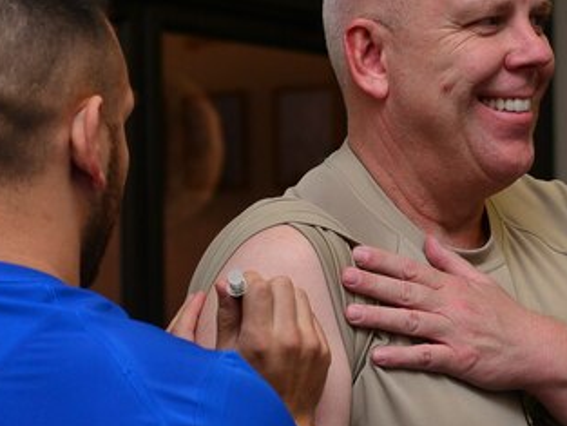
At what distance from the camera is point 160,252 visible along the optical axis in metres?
3.88

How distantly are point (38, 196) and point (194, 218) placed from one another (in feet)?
9.07

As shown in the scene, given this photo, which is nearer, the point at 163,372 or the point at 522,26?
the point at 163,372

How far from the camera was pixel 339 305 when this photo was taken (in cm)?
149

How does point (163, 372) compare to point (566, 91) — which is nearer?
point (163, 372)

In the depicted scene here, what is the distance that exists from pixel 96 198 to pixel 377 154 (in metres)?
0.44

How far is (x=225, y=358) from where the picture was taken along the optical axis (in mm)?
1175

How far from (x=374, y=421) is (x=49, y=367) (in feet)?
1.42

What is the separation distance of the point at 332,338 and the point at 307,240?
0.09 meters

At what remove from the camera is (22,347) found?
1.11 metres

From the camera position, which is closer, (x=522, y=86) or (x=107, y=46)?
(x=107, y=46)

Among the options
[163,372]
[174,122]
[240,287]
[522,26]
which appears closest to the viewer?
[163,372]

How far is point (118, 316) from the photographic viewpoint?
3.80ft

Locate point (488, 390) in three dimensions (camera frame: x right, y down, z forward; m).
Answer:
(0.17, 0.15, 1.52)

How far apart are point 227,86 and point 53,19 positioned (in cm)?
288

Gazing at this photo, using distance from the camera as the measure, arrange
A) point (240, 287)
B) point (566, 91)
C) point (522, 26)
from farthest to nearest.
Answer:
point (566, 91) → point (522, 26) → point (240, 287)

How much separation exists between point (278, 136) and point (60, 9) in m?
2.98

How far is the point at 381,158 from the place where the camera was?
1635mm

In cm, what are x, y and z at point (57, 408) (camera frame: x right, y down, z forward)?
(-14, 12, 110)

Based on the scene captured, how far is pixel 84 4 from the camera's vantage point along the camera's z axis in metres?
1.25

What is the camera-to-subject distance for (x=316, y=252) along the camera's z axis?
1.49m

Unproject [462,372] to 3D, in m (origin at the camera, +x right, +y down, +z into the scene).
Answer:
(0.15, 0.13, 1.49)

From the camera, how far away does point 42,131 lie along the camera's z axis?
1.21 m
